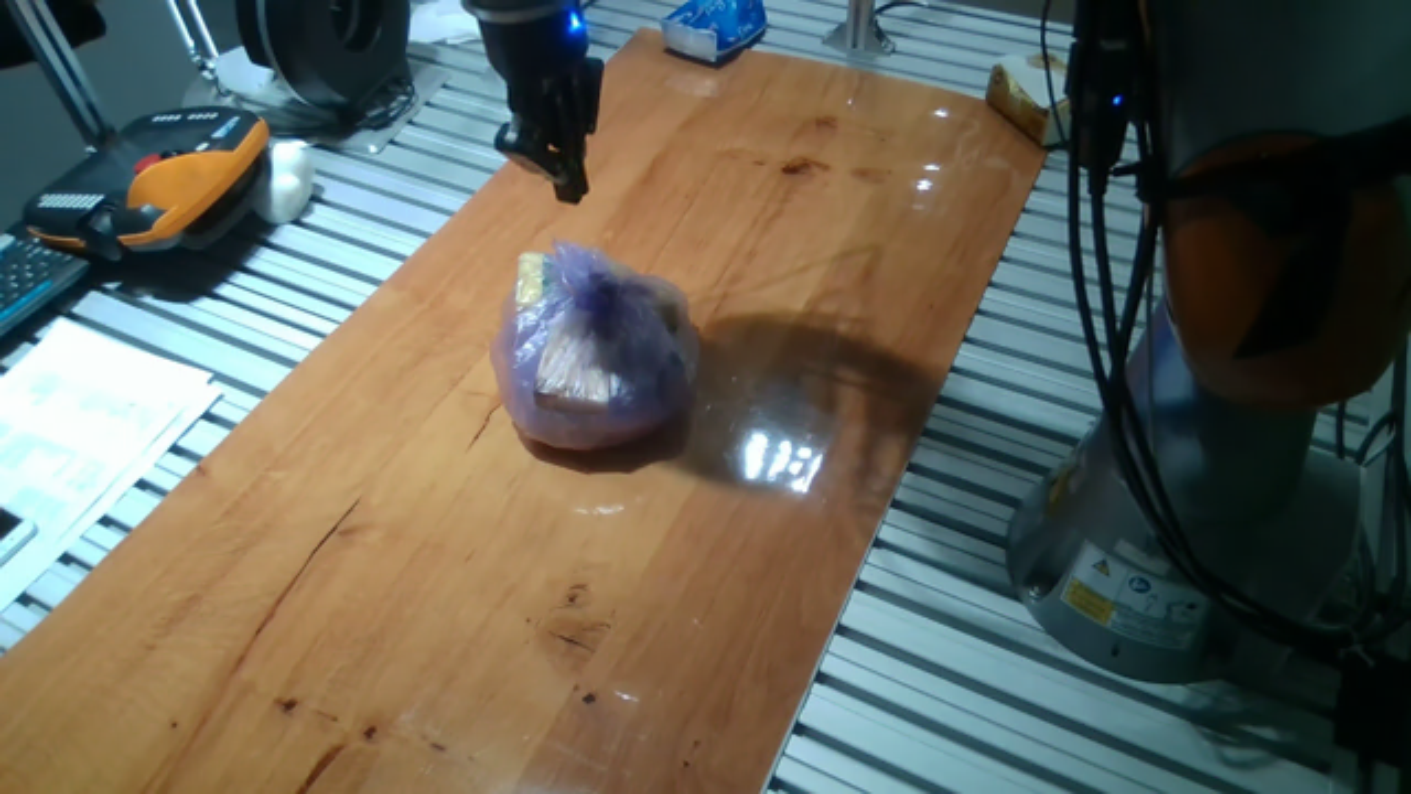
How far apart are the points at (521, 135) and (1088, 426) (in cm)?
45.6
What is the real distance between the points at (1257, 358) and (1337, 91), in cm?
12.7
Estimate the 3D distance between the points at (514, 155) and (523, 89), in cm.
5.1
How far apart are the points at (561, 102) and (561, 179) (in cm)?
7.0
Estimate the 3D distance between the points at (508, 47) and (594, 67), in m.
0.108
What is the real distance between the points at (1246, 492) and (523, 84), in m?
0.559
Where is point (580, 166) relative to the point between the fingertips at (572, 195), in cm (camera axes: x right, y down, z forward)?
0.9, -2.0, -1.5
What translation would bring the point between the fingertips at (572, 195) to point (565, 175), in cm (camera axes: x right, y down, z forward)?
-0.1, -0.9, -3.4
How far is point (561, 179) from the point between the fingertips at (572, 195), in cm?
3.6
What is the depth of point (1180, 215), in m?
0.501
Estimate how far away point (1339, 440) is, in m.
0.520
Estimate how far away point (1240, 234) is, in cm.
48.0
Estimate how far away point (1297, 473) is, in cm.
64.2
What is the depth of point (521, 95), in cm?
73.6
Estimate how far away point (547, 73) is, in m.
0.721
